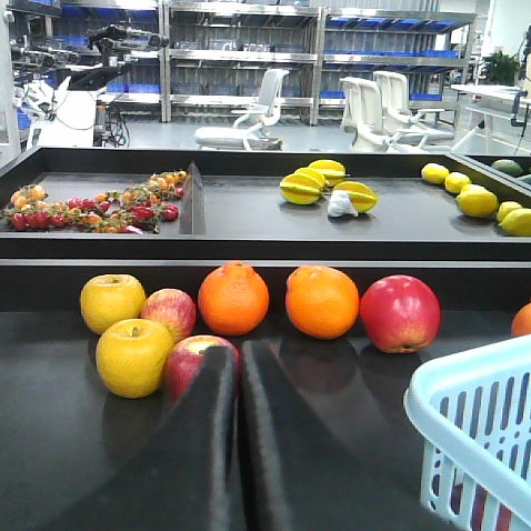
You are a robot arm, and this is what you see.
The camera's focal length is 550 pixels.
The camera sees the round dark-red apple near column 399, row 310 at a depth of 64.6cm.
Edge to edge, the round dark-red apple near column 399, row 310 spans 9.1cm.
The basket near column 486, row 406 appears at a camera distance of 40.1cm.
